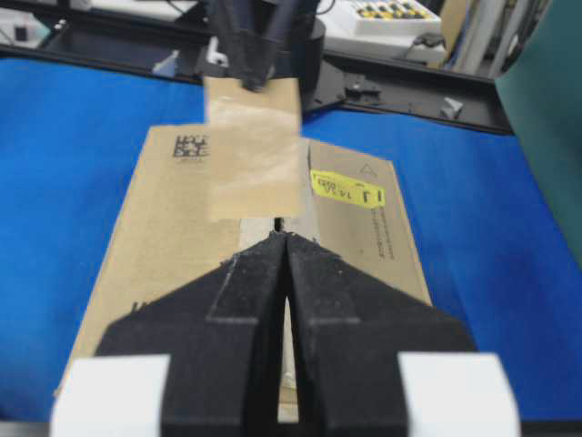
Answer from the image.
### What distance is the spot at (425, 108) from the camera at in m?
0.905 metres

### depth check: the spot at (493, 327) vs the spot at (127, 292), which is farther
the spot at (493, 327)

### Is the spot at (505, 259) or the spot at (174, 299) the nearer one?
the spot at (174, 299)

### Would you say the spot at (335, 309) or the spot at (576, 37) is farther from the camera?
the spot at (576, 37)

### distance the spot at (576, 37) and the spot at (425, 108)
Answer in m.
0.234 metres

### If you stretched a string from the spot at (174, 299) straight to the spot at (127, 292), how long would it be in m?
0.245 metres

